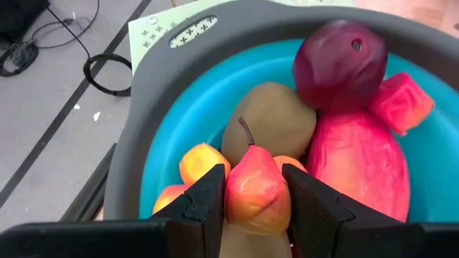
Which is nearer to bumping into the top border of the picture: the small orange-yellow fruit at (203,157) or the orange-red fruit at (402,104)? -> the orange-red fruit
If a box is put right beside the small orange-yellow fruit at (203,157) on its right-hand side in the picture, is it horizontally closer to the orange-red fruit at (402,104) than the small orange-yellow fruit at (203,157) is? -> yes
Would you disagree or agree with calling it a mistake to say the orange-red fruit at (402,104) is left of the gripper from the camera's view? -> agree
